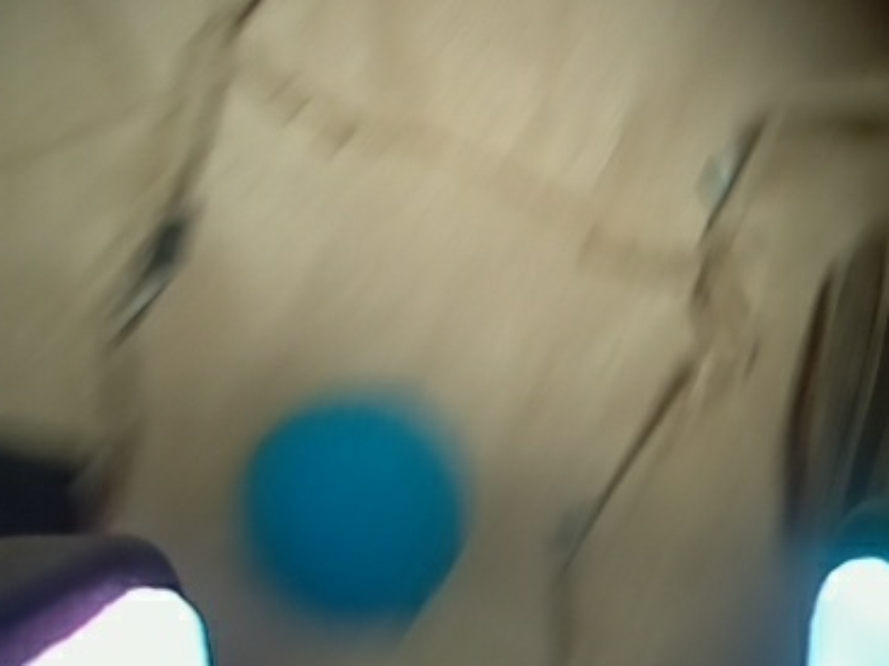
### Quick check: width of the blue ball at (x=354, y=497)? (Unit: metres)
0.044 m or so.

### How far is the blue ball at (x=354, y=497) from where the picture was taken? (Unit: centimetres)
The camera is 16.4 cm from the blue ball at (x=354, y=497).

